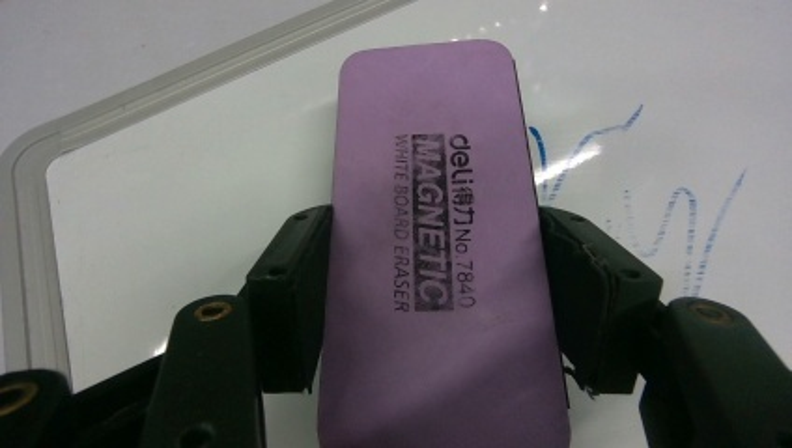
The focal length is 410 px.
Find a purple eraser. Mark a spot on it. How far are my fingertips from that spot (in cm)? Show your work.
Where the fingertips would meet: pixel (430, 251), depth ≈ 11.4 cm
Purple eraser: pixel (443, 378), depth ≈ 7.7 cm
Ahead = object depth - fingertip depth = 7.7 - 11.4 = -3.7 cm
Right of the fingertips ≈ -0.1 cm
Down from the fingertips ≈ 2.2 cm
Total distance = sqrt(ahead^2 + right^2 + down^2) = sqrt((-3.7)^2 + (-0.1)^2 + 2.2^2) = 4.3 cm
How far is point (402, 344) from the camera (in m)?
0.080
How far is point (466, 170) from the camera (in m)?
0.092
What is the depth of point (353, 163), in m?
0.097
